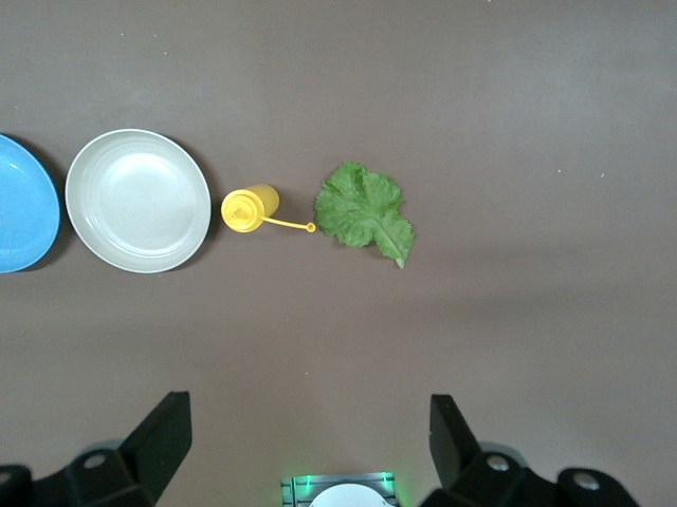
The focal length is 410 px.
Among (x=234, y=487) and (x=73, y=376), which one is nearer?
(x=73, y=376)

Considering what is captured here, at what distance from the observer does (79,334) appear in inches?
24.82

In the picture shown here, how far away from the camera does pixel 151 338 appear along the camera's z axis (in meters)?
0.635

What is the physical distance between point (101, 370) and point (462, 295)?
1.909 feet

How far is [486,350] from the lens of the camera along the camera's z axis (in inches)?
25.66

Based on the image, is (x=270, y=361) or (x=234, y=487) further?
(x=234, y=487)

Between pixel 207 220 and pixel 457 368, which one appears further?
pixel 457 368

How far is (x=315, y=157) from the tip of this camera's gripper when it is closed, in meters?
0.456

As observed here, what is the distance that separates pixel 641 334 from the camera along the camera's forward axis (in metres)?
0.652

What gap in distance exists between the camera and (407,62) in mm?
547

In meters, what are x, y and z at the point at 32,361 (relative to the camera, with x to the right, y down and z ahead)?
(-0.487, 0.168, 0.639)

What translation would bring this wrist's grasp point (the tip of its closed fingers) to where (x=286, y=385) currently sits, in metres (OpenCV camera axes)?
(-0.078, 0.150, 0.495)

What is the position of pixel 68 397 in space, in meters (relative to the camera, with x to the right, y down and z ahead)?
(-0.441, 0.231, 0.655)

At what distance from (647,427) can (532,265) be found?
1.217 ft

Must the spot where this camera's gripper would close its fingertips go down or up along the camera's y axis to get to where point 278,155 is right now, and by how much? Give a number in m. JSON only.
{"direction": "up", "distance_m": 0.199}

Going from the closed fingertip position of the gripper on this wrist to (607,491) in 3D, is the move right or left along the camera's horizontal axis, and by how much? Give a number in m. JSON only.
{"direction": "right", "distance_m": 0.071}

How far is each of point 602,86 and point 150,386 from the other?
808mm

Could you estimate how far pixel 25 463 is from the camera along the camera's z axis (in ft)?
2.235

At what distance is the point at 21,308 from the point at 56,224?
166mm

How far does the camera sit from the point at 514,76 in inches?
21.83

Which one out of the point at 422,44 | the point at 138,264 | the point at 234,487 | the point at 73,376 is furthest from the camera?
the point at 234,487

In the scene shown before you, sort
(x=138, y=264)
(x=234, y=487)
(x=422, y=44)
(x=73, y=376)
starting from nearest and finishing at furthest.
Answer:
(x=422, y=44) → (x=138, y=264) → (x=73, y=376) → (x=234, y=487)

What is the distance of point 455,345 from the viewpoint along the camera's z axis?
64.9 cm

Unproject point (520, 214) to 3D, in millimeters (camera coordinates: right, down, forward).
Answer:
(265, -59, 601)

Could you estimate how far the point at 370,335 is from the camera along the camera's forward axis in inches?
25.26

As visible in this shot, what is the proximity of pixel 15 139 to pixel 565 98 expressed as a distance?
76.4cm

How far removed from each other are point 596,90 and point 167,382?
0.772 metres
